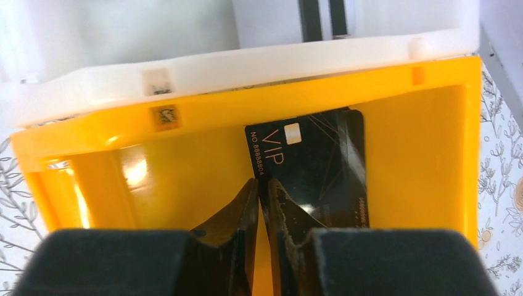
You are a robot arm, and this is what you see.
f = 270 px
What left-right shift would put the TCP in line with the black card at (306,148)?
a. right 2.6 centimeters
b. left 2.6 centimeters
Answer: a. right 2.6 centimeters
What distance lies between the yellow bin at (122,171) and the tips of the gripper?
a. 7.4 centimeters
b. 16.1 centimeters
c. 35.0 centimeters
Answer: a. 7.4 centimeters
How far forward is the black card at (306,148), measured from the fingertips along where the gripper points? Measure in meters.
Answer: 0.023 meters
